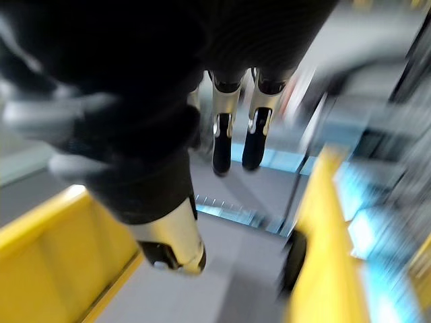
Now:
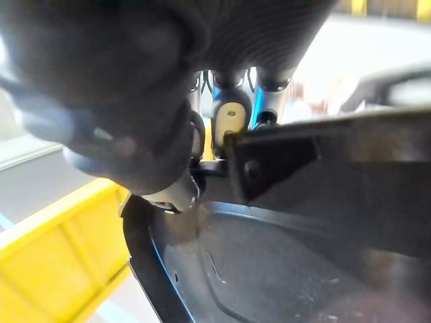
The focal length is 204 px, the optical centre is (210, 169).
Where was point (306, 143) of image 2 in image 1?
moved
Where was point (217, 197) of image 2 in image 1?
out of view
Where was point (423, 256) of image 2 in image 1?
out of view
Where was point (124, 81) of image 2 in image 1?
on the gripper
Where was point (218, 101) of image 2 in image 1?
moved
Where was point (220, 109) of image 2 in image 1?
moved
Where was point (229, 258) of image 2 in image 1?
out of view
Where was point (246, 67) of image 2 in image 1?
on the gripper
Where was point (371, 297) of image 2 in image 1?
out of view
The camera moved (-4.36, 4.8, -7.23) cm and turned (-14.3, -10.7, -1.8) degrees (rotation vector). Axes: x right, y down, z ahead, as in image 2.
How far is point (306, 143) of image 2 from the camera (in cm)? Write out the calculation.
Match in image 1: it moved, so can't triangulate
Estimated depth ~ 6.8 cm
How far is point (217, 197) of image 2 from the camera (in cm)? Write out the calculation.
Match in image 1: out of view, so can't triangulate
Estimated depth ~ 10.7 cm
